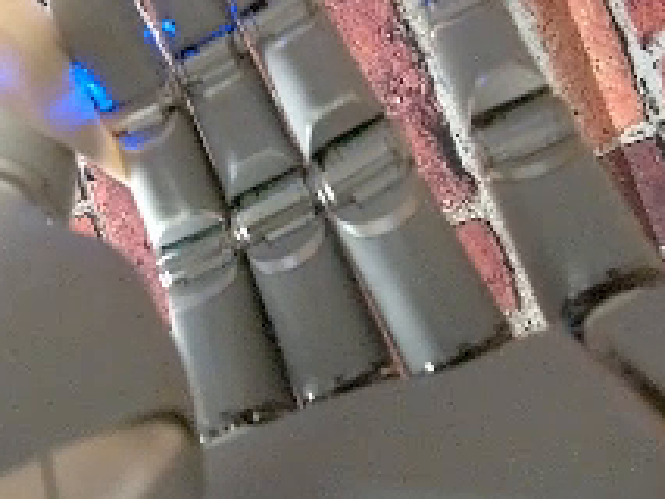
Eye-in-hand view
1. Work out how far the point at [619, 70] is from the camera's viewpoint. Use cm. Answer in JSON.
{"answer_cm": 53.2}
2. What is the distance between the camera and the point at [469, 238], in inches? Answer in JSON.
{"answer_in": 22.6}
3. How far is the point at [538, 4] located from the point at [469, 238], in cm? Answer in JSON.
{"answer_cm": 17.1}
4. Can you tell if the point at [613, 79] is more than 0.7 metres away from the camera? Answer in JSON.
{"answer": false}
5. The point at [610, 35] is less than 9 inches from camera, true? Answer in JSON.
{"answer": false}
